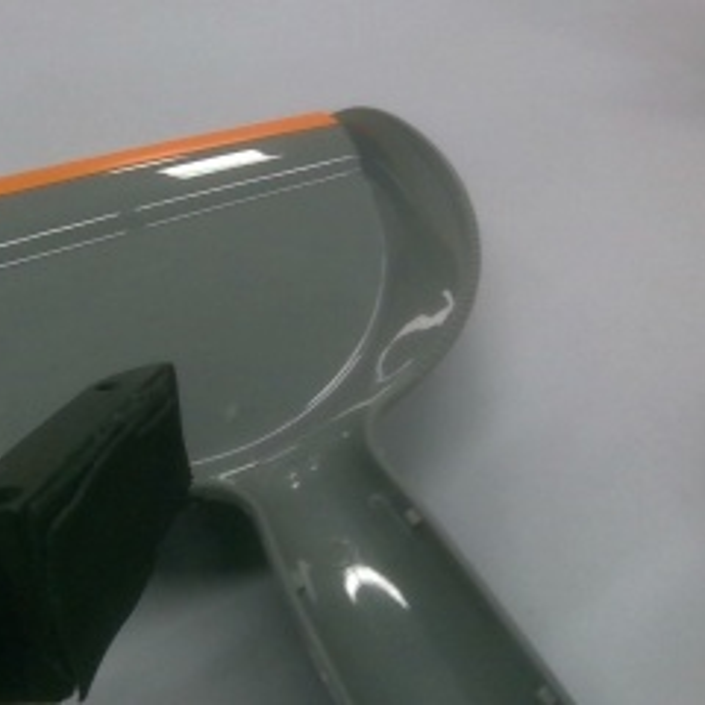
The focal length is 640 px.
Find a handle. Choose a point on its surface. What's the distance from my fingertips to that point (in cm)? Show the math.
Where the fingertips would meet: pixel (446, 388), depth ≈ 11.2 cm
Handle: pixel (415, 641), depth ≈ 13.0 cm
Forward = object depth − fingertip depth = 13.0 − 11.2 = 1.8 cm
Right of the fingertips ≈ -0.4 cm
Down from the fingertips ≈ 5.3 cm
Distance = √(forward² + right² + down²) = √(1.8² + (-0.4)² + 5.3²) = 5.6 cm
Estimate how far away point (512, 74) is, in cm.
29.0
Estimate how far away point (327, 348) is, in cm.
17.6
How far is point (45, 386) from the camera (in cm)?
15.6
